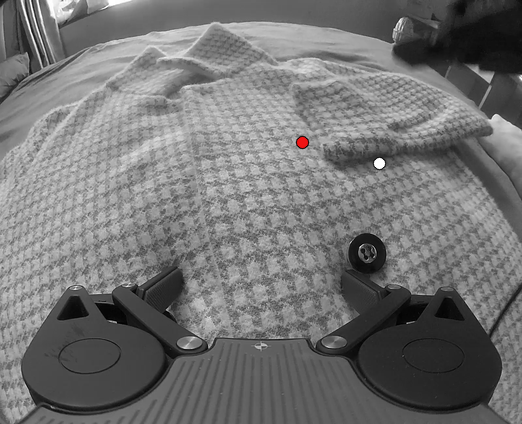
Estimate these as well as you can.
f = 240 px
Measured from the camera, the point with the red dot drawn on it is 19.6 cm away.
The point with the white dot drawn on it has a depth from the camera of 19.2 cm.
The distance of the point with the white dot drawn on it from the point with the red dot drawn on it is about 7.0 cm.
